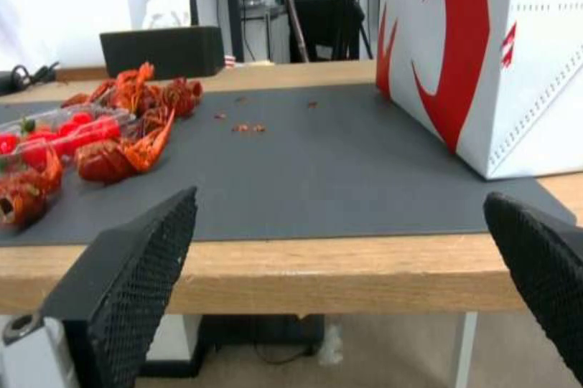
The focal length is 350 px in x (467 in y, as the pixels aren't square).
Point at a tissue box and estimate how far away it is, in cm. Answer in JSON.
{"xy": [180, 51], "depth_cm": 73.7}
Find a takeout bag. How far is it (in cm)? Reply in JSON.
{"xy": [515, 34], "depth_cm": 24.6}
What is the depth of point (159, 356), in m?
1.173
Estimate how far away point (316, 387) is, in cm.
110.7
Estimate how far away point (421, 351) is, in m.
1.207
